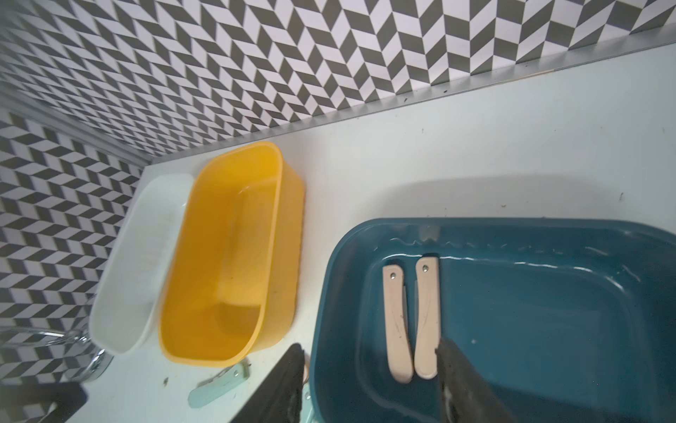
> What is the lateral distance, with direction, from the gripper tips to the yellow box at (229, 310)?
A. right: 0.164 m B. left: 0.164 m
B
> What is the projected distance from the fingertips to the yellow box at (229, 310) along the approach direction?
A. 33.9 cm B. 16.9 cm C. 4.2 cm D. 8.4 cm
B
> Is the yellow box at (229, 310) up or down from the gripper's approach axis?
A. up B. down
B
